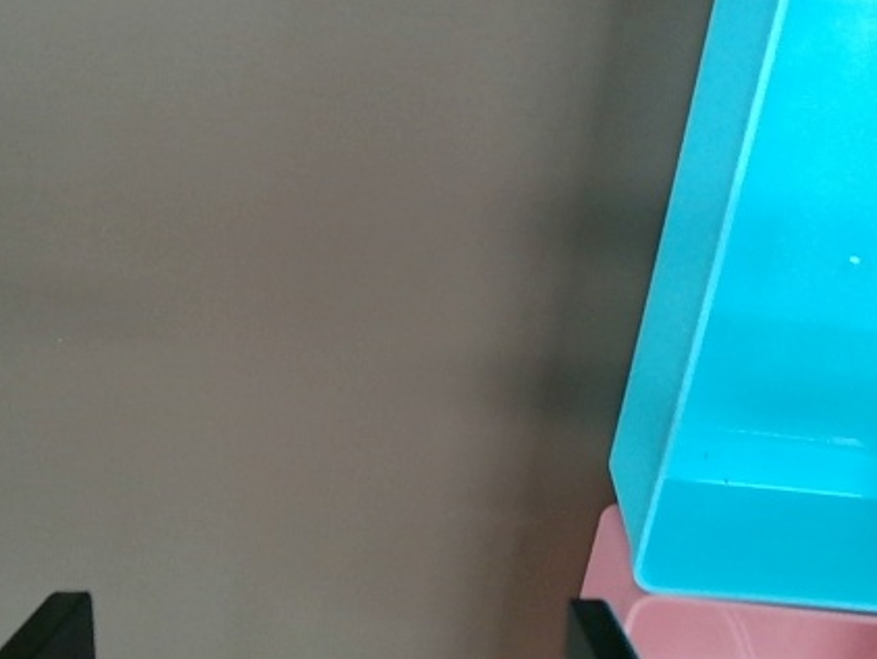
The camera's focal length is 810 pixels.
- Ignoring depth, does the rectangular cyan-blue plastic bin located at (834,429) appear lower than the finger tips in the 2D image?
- No.
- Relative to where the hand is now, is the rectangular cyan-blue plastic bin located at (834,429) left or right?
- The answer is right.
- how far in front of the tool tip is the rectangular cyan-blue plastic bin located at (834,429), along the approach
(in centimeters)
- About 32.0 centimeters along the axis.
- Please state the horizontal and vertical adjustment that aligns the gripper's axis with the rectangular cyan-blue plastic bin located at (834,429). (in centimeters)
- It's 28.6 centimeters right and 4.3 centimeters down in the gripper's frame.
